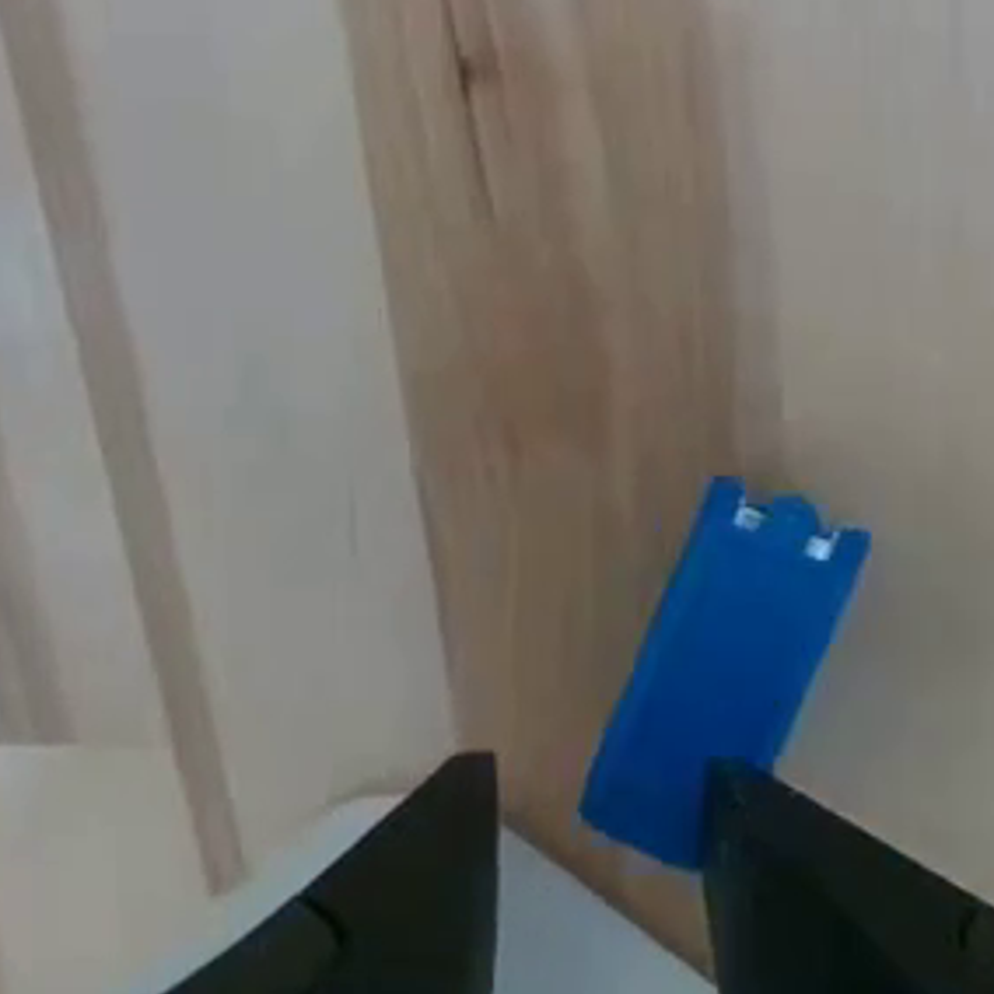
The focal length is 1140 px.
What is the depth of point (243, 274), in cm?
13.5
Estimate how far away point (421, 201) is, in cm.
12.6
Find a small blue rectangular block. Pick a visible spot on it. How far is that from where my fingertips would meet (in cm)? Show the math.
Where the fingertips would meet: at (608, 802), depth ≈ 10.9 cm
Small blue rectangular block: at (768, 568), depth ≈ 10.8 cm
Forward = object depth - fingertip depth = 10.8 - 10.9 = -0.1 cm
Right of the fingertips ≈ 1.5 cm
Down from the fingertips ≈ -2.2 cm
Total distance = √(forward² + right² + down²) = √((-0.1)² + 1.5² + (-2.2)²) = 2.7 cm
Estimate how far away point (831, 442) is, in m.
0.12
